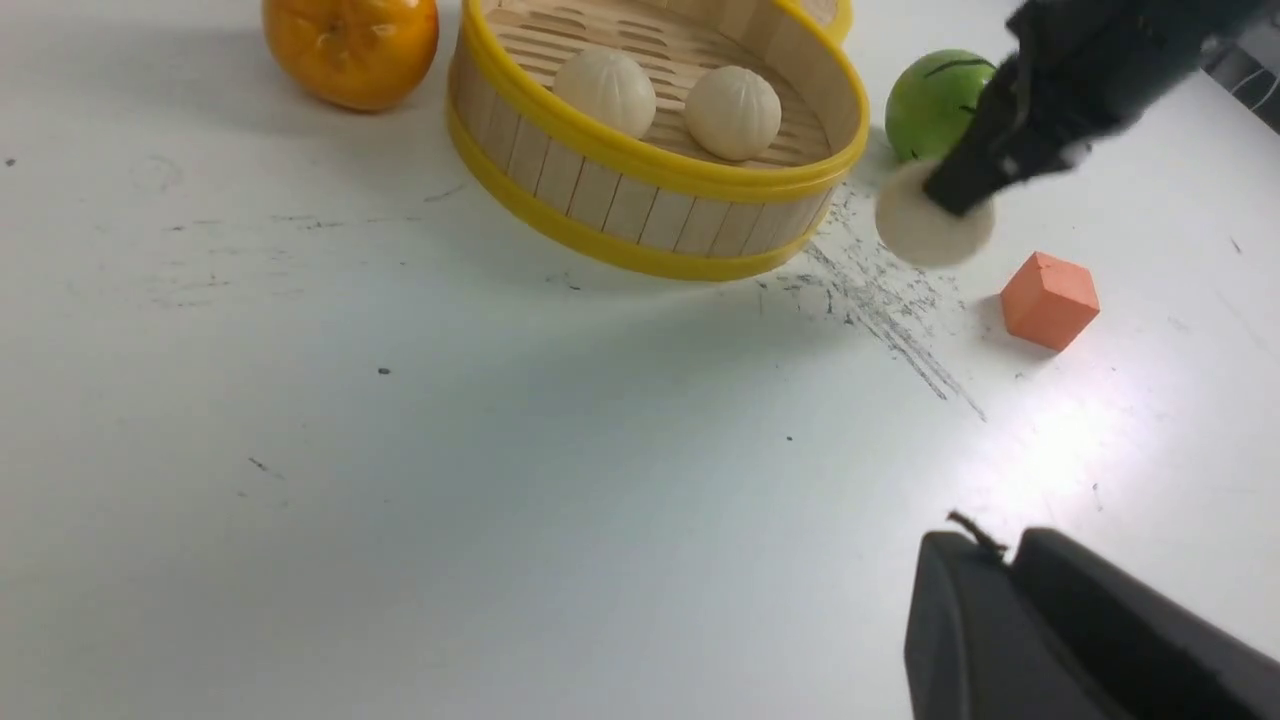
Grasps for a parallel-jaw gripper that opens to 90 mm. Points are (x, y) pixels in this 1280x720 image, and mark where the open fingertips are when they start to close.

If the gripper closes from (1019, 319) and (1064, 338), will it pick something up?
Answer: No

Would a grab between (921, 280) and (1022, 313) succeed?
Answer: No

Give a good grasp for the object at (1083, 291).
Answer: [[988, 266], [1095, 344]]

